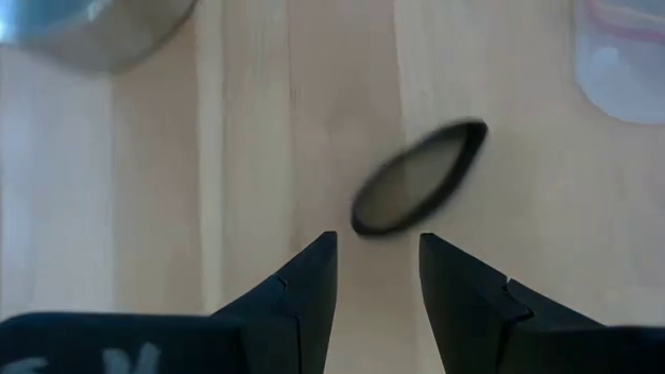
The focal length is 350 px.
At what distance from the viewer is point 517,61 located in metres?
0.140

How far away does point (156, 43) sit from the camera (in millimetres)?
168

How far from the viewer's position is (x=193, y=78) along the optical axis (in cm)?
17.0

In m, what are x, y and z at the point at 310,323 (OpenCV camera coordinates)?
(-0.004, 0.027, 0.068)

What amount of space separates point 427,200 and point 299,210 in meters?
0.055

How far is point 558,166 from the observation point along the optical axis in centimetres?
13.2

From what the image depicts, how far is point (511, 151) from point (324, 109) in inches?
3.16

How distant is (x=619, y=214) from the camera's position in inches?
4.97

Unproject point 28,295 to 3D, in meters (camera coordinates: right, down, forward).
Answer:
(-0.156, 0.056, 0.177)

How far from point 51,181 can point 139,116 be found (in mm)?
60

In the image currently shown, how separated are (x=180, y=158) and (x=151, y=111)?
30 millimetres

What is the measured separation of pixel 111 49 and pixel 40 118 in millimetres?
66

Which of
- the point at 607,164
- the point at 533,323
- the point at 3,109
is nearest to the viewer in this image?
the point at 533,323

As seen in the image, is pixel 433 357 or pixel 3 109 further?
pixel 3 109

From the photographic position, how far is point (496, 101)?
14.0cm

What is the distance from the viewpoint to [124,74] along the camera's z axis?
0.179 metres

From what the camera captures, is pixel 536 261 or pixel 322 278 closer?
pixel 322 278

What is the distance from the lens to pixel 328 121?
0.505 feet

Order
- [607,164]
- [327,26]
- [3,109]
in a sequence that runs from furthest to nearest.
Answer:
[3,109]
[327,26]
[607,164]

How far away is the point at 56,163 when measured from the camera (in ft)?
0.597

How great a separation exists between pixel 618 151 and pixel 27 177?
279 millimetres

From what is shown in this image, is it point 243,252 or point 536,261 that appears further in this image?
point 243,252

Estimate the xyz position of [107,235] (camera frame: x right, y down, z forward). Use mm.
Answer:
(-111, 24, 171)
